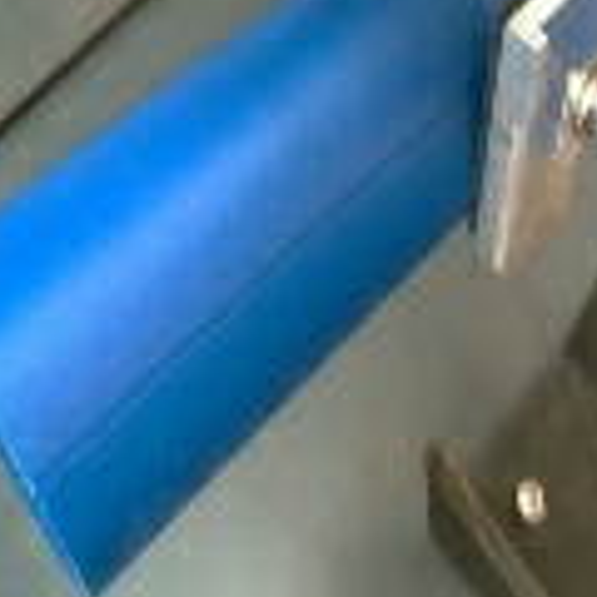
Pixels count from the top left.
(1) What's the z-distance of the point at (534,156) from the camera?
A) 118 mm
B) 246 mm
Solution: A)
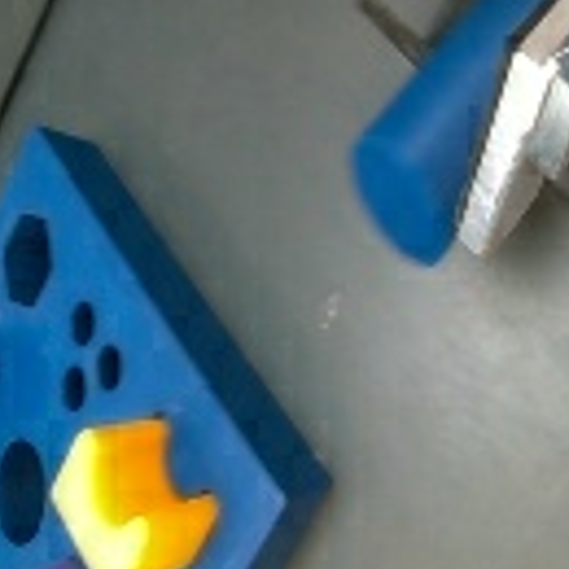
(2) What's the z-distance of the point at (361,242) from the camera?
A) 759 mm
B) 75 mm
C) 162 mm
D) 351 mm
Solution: D)
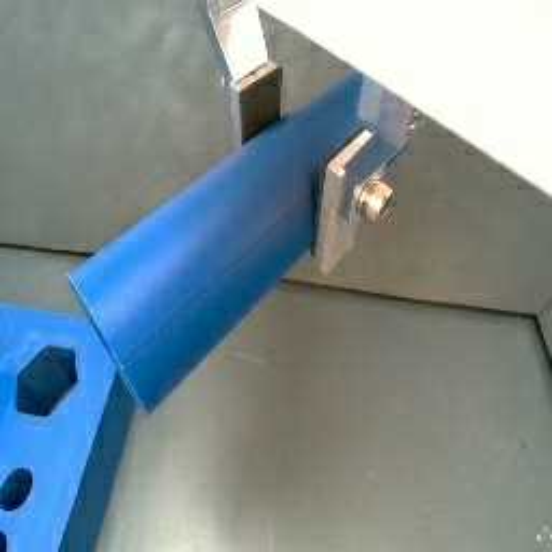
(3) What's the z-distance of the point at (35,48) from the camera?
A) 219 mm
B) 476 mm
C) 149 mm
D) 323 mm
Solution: D)
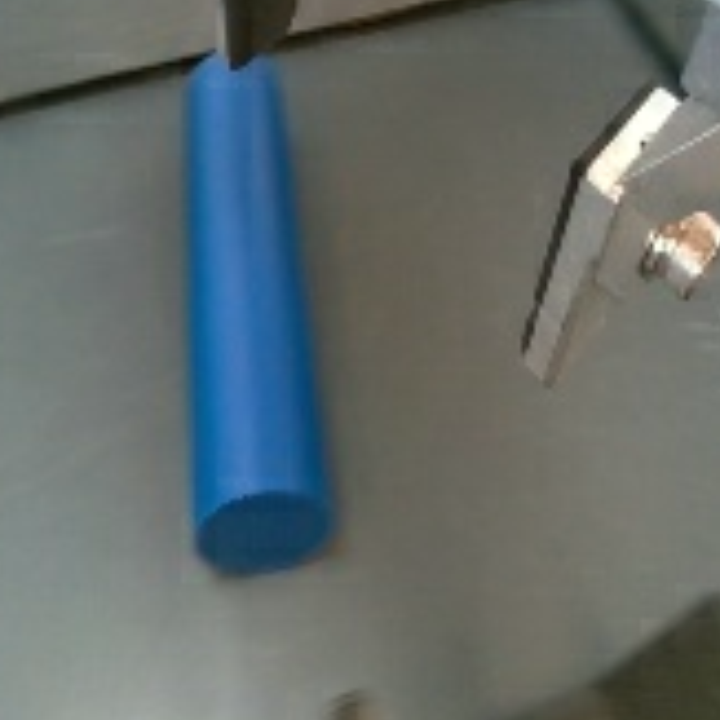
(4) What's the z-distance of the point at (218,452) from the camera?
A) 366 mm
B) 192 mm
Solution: B)
